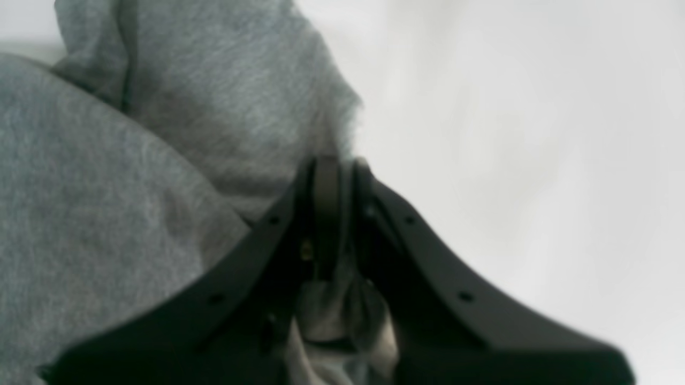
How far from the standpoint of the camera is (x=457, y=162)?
0.170 m

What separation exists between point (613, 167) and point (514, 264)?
8.7cm

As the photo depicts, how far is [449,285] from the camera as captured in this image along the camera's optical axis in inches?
2.40

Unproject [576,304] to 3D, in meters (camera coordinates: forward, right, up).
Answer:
(0.167, 0.134, -0.064)

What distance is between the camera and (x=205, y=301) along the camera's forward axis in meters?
0.057

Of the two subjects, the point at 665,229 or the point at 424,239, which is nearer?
the point at 424,239

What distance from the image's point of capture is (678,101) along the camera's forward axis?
182 millimetres

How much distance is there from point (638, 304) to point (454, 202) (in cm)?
12.6

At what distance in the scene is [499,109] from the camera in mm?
173

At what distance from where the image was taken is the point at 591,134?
6.90 inches

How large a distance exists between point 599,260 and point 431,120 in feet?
0.420

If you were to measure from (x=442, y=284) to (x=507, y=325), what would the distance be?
0.013 meters

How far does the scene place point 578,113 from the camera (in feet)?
0.577

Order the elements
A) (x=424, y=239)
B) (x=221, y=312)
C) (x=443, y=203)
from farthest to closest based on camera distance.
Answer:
(x=443, y=203) > (x=424, y=239) > (x=221, y=312)

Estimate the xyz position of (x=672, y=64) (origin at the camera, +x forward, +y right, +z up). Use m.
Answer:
(0.183, 0.211, 0.083)

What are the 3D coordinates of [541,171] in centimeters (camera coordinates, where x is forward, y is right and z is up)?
(17.1, 11.6, 1.2)

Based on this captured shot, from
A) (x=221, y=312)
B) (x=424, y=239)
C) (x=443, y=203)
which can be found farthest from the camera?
(x=443, y=203)

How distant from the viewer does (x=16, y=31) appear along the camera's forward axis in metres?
0.157

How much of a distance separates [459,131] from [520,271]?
87mm

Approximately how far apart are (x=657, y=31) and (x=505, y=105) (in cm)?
12.0

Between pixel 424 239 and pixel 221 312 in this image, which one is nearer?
pixel 221 312

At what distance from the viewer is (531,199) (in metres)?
0.170
